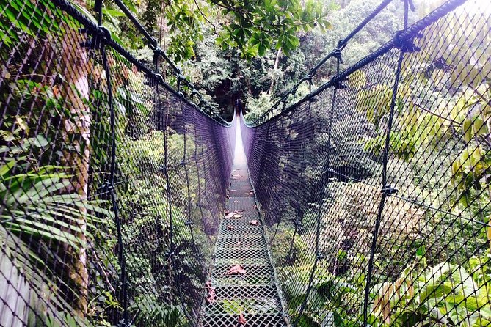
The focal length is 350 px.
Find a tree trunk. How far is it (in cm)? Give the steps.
Position in the image: (78, 151)
Endpoints: (80, 4), (80, 314)
Span in the image = 314 - 4 = 310 px
Actual span ~ 300.0 cm
Distance = focal length * actual span / span in the image = 350 * 300.0 / 310 = 338.7 cm
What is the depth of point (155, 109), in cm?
460.8
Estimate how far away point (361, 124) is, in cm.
394.6
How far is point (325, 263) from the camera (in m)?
4.536
